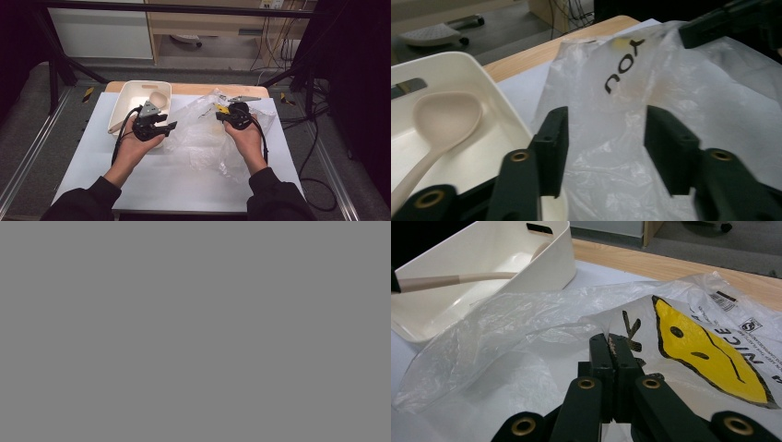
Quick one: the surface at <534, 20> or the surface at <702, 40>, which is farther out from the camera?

The surface at <534, 20> is more distant.

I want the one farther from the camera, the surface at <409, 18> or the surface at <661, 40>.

The surface at <409, 18> lies farther out.

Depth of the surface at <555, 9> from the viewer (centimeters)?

Roughly 154cm from the viewpoint.

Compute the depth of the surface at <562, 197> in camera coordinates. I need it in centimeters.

15cm, roughly.

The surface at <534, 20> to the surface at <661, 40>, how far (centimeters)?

Just about 184cm.

